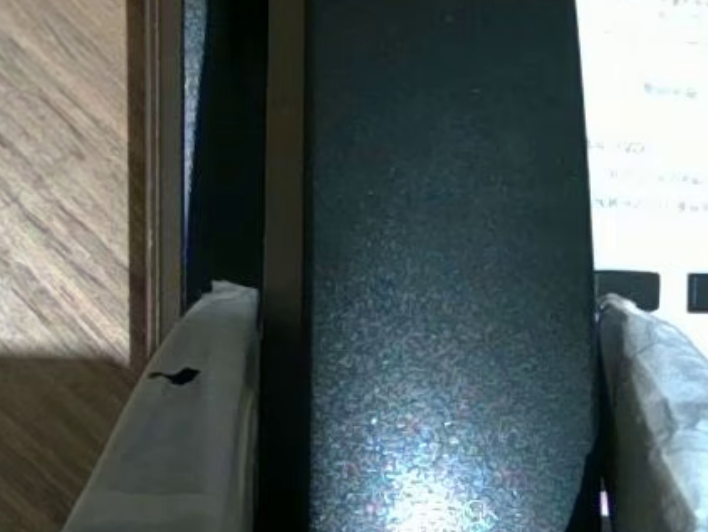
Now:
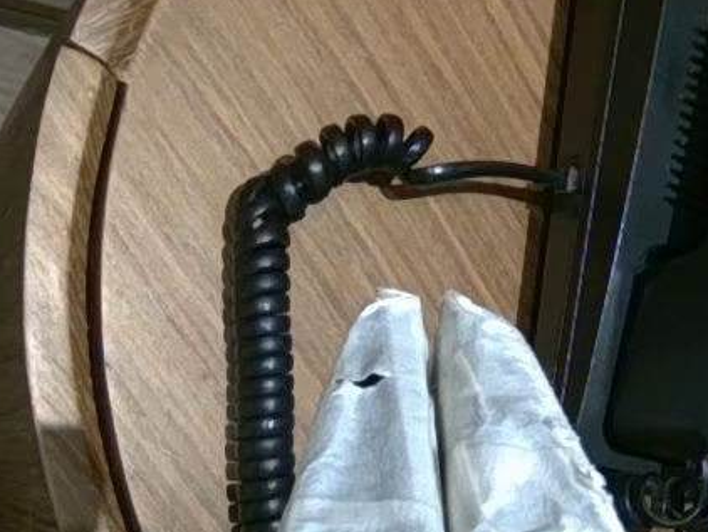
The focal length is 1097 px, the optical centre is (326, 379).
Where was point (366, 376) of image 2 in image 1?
moved
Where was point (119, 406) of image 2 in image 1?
out of view
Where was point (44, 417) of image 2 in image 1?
out of view
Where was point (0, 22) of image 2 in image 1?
out of view
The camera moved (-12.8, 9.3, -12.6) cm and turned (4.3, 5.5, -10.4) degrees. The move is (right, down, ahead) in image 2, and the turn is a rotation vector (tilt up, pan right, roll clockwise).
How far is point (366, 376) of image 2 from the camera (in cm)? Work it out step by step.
Same point in image 1: it moved, so can't triangulate
Depth by eye ≈ 11.7 cm
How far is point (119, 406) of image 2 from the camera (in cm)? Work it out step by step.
Same point in image 1: out of view, so can't triangulate
Depth by eye ≈ 27.6 cm
